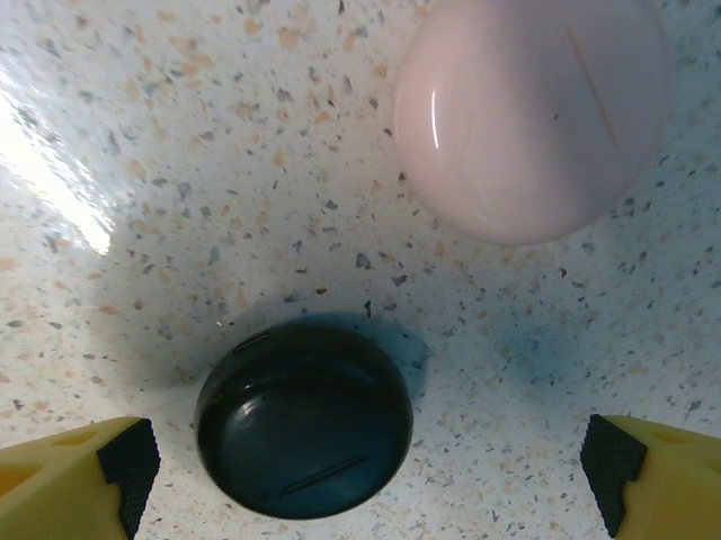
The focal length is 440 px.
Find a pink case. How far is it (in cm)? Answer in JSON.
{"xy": [535, 113], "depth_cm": 7.4}
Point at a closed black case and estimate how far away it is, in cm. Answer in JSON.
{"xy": [305, 420], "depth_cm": 9.3}
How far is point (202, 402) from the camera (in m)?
0.096
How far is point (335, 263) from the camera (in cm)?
9.9
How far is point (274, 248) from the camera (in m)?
0.096
